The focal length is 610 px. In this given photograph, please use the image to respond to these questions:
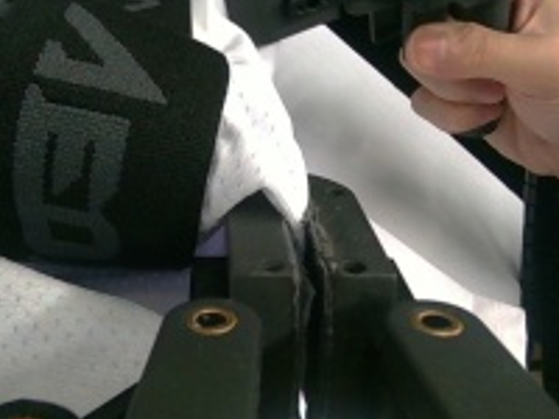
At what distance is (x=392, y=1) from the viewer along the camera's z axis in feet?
0.722

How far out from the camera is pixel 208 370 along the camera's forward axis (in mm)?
62

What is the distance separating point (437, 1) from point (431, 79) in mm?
62

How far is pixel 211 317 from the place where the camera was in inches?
2.82

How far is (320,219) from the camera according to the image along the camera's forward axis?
3.93 inches

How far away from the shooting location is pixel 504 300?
1.095ft

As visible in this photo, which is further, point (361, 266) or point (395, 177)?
point (395, 177)

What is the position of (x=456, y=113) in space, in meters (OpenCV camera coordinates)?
(0.082, -0.045, 0.290)

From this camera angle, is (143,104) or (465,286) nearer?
(143,104)

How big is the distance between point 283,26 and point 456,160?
9.15 inches

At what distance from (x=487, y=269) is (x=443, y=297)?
0.062 m

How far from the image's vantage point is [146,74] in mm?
88

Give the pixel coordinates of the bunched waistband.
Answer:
[102, 132]

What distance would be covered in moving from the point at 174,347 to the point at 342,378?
0.025 metres

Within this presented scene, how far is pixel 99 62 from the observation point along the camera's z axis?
87mm

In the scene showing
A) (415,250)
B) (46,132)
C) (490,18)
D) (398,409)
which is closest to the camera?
(398,409)

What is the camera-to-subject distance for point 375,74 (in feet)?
1.396

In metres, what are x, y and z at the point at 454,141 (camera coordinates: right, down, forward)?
(0.122, -0.049, 0.436)
